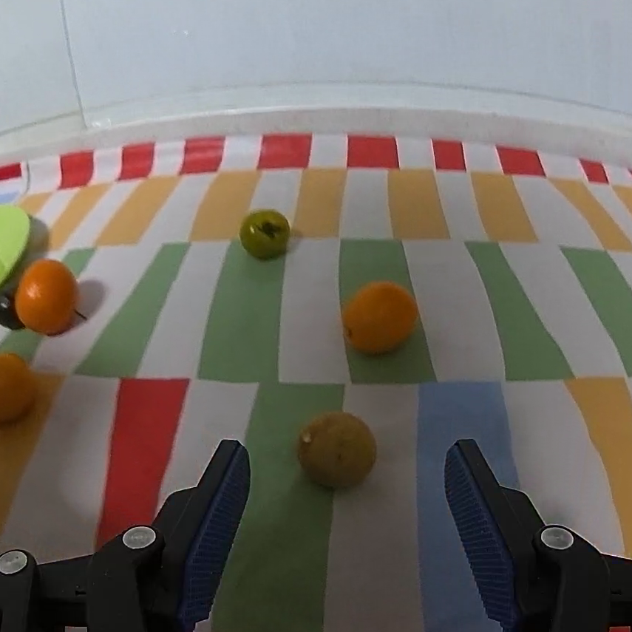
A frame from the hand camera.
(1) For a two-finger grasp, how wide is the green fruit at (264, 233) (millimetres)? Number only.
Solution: 29
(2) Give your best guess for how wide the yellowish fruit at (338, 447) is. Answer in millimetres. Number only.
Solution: 27
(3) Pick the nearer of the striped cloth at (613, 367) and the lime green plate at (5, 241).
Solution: striped cloth
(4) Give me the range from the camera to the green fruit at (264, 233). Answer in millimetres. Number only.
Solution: 252
